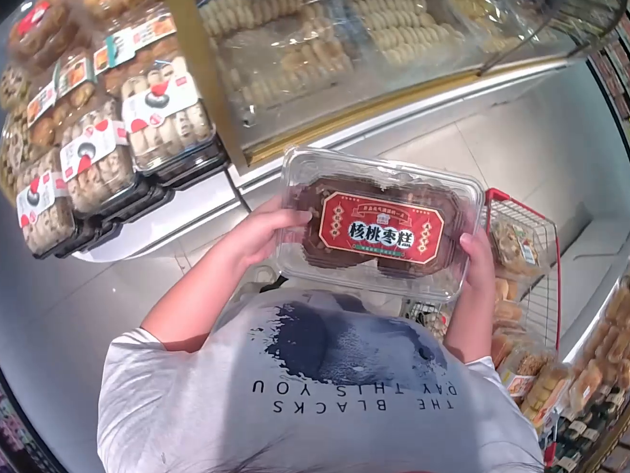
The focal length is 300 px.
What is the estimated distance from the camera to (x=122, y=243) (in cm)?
64.5

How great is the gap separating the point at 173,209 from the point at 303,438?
0.625 metres

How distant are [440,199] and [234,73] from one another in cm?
53.3

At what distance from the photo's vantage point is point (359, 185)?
337 mm

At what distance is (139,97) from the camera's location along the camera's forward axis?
1.264ft

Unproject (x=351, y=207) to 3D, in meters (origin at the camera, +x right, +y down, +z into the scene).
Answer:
(0.041, -0.033, 0.329)

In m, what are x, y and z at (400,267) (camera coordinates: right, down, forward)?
(0.103, 0.039, 0.344)

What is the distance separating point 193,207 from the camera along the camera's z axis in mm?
669

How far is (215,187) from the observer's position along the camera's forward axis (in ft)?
2.187

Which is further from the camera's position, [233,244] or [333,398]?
[233,244]

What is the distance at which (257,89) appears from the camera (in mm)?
583

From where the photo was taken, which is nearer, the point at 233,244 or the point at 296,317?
the point at 296,317

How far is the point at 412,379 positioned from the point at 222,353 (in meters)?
0.177

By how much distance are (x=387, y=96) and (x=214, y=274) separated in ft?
2.063

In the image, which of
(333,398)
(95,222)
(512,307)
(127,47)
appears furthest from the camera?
(512,307)

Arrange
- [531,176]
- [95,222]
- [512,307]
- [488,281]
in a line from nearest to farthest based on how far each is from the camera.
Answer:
1. [488,281]
2. [95,222]
3. [512,307]
4. [531,176]

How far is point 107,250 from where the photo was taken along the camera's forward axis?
2.095 ft

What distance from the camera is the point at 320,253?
0.353 meters

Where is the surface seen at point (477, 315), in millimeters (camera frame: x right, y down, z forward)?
(220, 113, 349)

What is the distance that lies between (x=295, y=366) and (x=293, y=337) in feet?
0.104

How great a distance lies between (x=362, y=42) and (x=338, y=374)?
713 mm

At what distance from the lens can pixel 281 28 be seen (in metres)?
0.654
